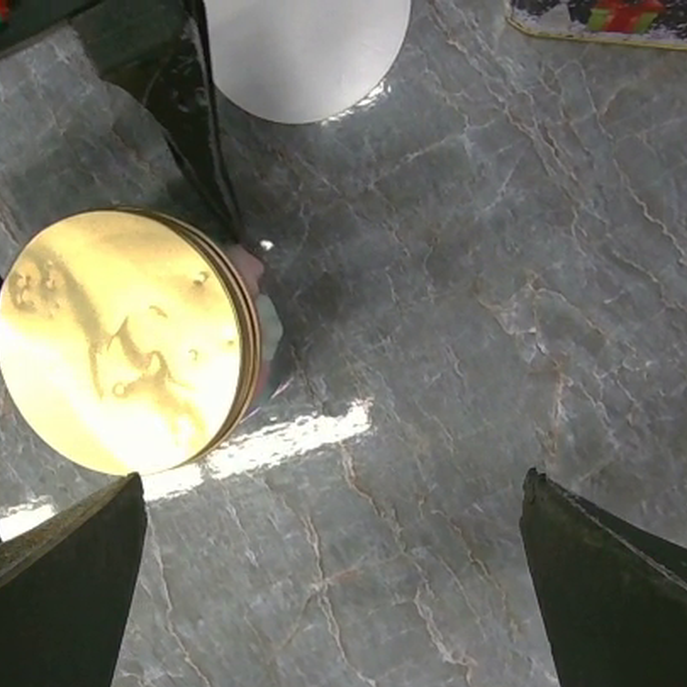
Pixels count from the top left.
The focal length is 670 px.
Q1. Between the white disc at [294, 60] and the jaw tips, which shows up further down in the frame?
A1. The jaw tips are further down in the frame.

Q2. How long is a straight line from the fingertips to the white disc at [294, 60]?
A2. It's 173 millimetres.

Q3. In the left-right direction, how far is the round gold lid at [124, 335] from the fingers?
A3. My estimate is 62 millimetres to the left.

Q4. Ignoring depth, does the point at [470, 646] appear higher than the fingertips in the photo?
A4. No.

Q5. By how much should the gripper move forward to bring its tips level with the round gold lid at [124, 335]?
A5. Roughly 63 millimetres ahead of the tips.

